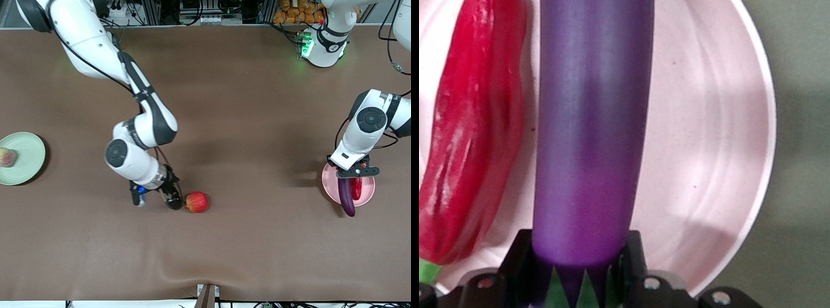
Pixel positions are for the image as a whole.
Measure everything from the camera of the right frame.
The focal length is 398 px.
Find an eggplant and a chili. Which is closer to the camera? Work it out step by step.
Eggplant: at (589, 74), depth ≈ 11.7 cm
Chili: at (471, 165), depth ≈ 16.5 cm
Depths: 11.7 < 16.5
Closer: eggplant
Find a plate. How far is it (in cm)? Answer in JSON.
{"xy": [711, 135], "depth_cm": 17.6}
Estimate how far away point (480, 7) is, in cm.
17.4
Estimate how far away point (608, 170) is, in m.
0.12
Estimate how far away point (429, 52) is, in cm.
20.7
